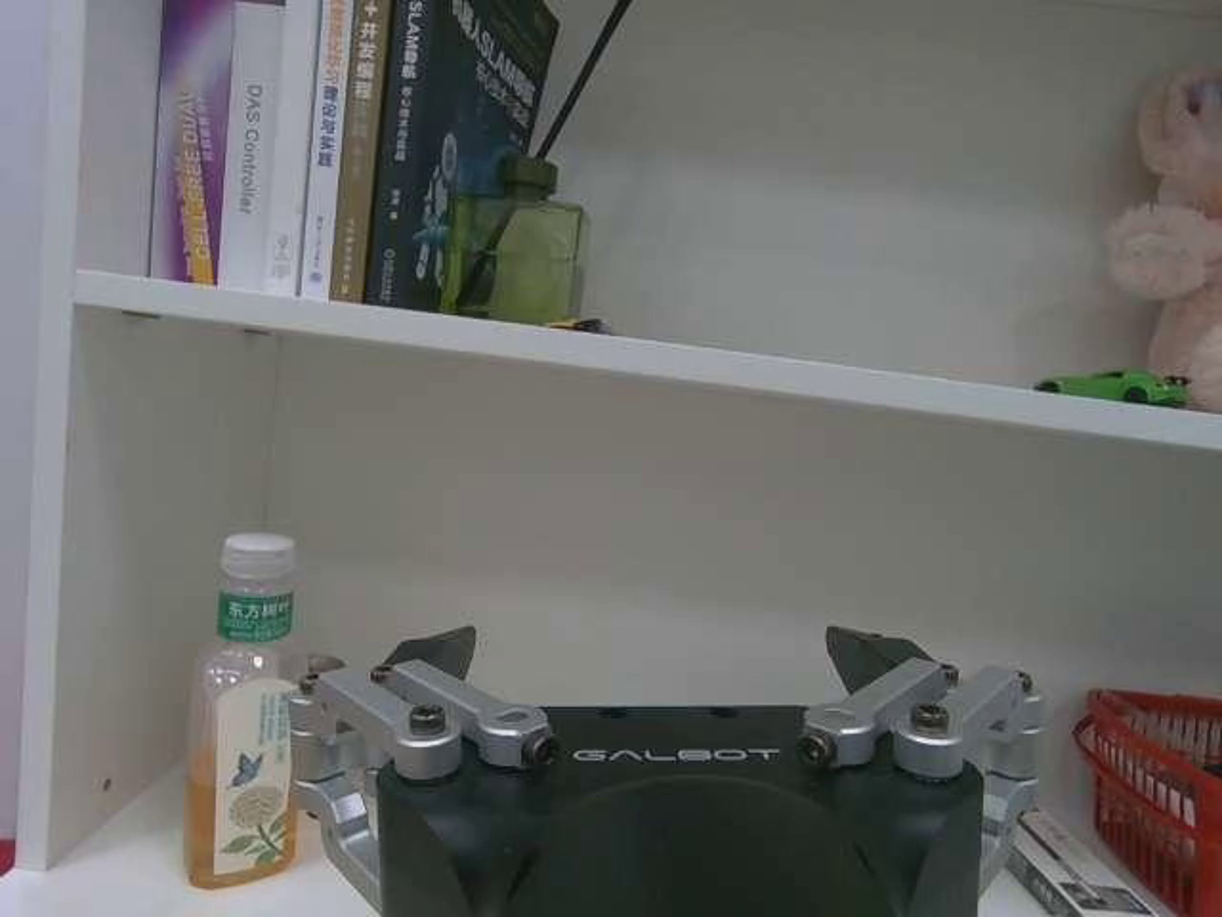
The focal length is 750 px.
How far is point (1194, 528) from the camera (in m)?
0.64
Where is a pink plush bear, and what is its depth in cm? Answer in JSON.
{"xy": [1165, 247], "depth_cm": 51.2}
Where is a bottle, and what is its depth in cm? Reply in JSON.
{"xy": [516, 247], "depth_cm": 50.3}
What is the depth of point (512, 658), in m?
0.67
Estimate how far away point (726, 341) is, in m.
0.63
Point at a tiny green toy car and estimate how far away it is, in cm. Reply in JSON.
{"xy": [1135, 386], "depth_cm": 44.2}
